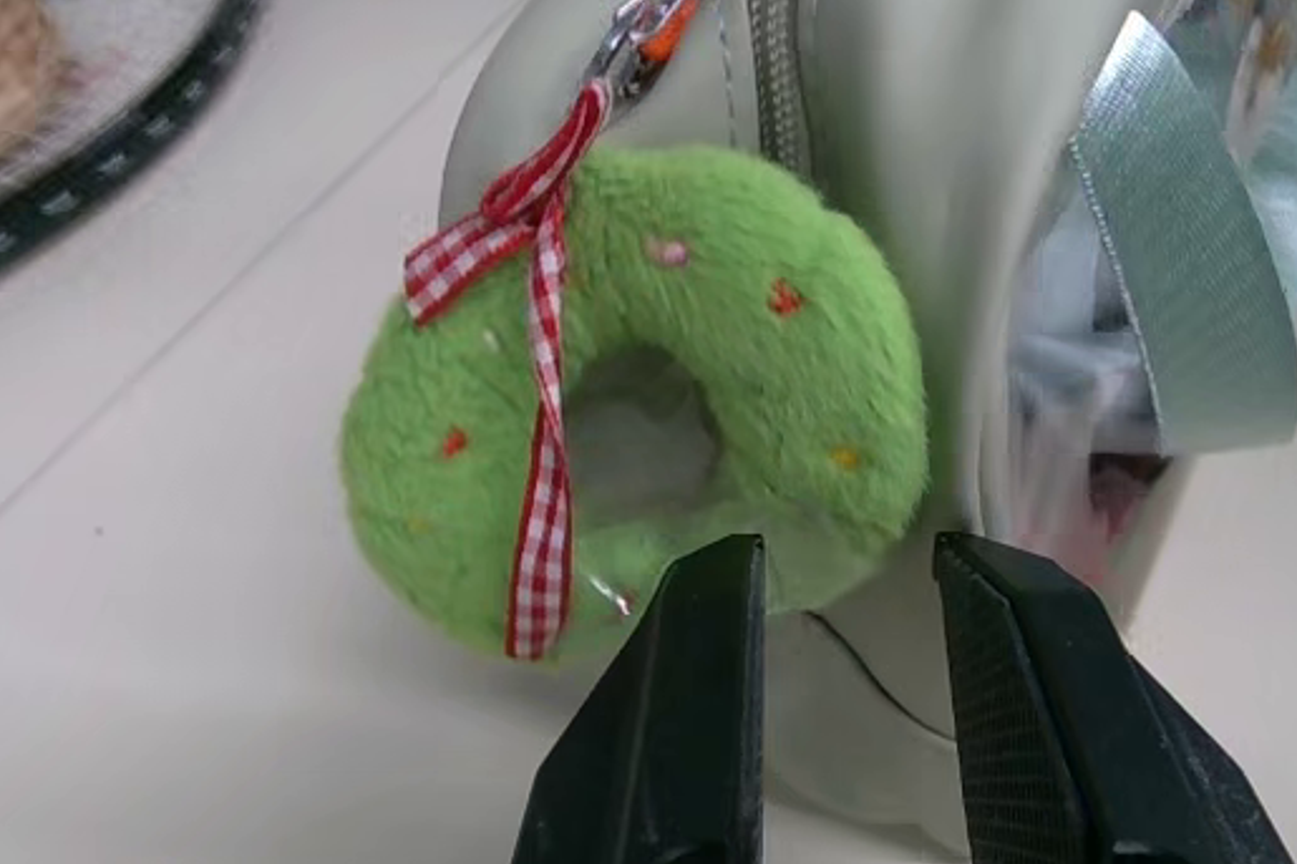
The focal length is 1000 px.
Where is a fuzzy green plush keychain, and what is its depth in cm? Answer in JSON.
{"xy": [696, 255], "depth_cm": 9.7}
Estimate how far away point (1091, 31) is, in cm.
10.4
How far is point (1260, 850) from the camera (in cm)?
6.1
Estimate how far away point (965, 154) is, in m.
0.099
